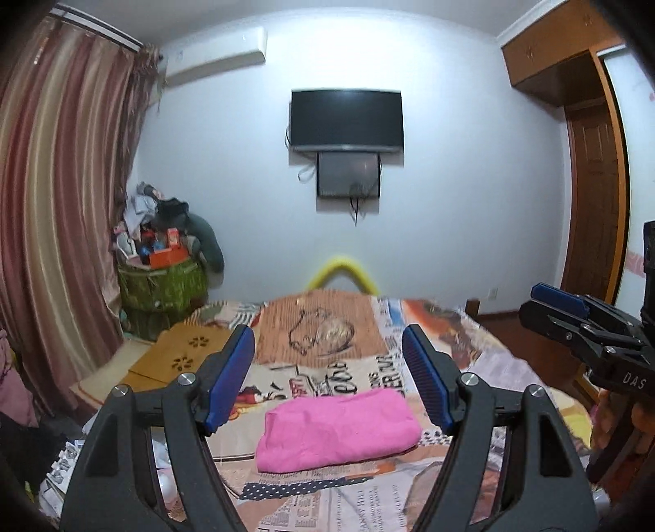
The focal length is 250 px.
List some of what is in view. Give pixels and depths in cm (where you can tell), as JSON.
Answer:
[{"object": "wooden door", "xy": [590, 196]}, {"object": "cardboard sheet", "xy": [179, 360], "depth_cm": 67.3}, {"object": "folded pink garment", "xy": [337, 429], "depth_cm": 37.0}, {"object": "wall screen", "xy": [346, 119], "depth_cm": 141.4}]

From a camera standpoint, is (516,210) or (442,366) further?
(516,210)

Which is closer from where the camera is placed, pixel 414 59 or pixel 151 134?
pixel 414 59

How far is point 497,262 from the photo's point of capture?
1.698 metres

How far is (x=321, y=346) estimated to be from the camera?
0.788 meters

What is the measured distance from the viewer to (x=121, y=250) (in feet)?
4.248

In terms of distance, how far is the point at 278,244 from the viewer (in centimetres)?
170.5

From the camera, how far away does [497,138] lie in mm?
1453

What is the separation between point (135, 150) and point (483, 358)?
2.476m

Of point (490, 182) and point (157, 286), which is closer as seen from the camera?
point (157, 286)

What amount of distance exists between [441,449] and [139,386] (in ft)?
2.547

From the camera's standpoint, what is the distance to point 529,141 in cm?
143.2

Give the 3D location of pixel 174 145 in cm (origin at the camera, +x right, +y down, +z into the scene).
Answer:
(-120.2, -92.2, 152.8)

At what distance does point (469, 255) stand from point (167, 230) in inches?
83.80

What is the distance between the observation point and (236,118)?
148.6cm

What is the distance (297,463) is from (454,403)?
383mm

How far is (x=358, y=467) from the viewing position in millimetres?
301

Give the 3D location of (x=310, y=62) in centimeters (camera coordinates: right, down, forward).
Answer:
(-13.3, -143.3, 136.8)
